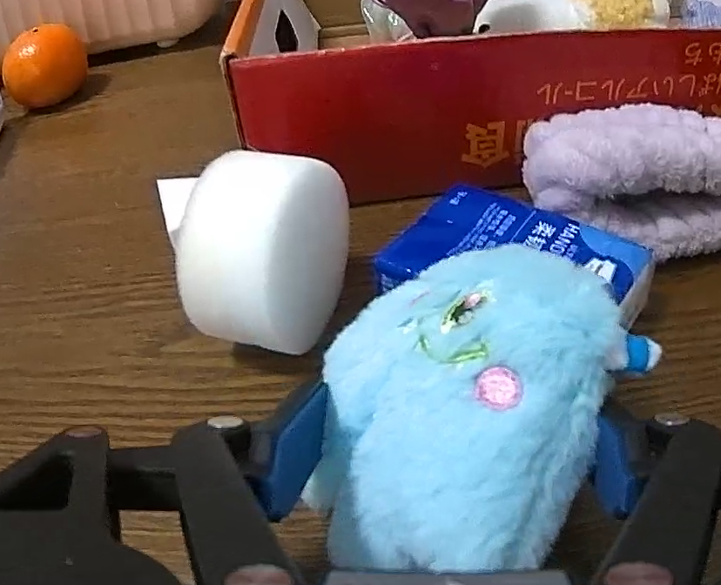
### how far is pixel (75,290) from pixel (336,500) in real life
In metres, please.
Approx. 0.170 metres

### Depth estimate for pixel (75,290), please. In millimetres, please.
Approx. 250 millimetres

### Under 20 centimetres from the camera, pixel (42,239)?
No

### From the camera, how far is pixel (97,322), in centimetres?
Approx. 23.5 centimetres

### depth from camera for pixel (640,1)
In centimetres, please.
Approx. 28.8 centimetres

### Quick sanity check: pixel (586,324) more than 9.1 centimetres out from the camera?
Yes

